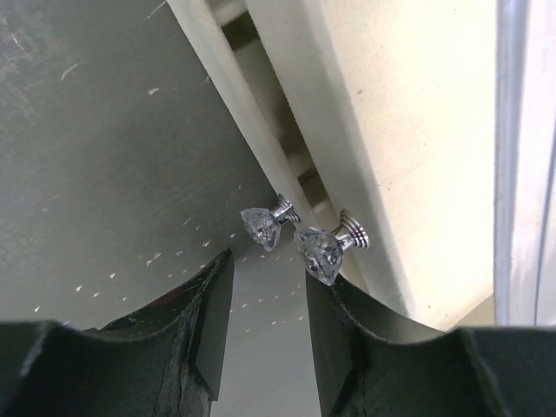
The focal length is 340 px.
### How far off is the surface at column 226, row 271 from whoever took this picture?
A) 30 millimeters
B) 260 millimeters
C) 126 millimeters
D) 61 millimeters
C

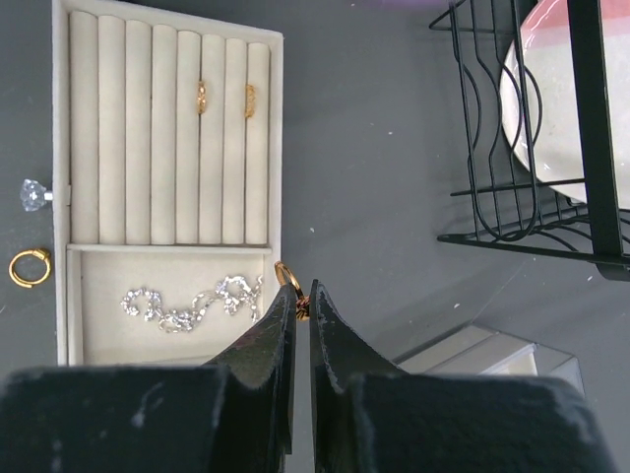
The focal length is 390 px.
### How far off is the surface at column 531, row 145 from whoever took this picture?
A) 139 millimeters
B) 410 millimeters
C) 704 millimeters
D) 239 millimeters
D

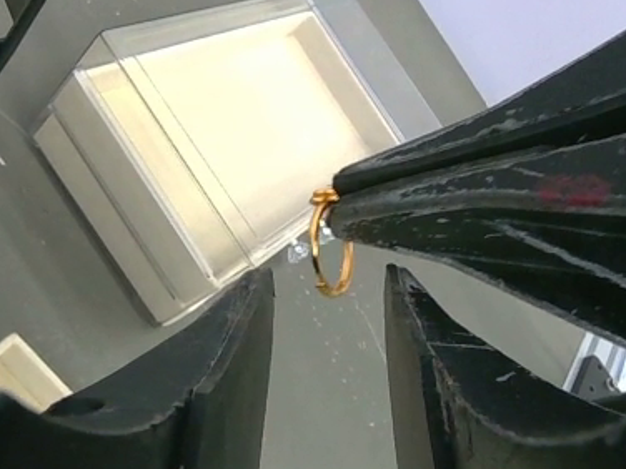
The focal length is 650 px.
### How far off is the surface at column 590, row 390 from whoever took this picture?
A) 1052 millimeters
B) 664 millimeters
B

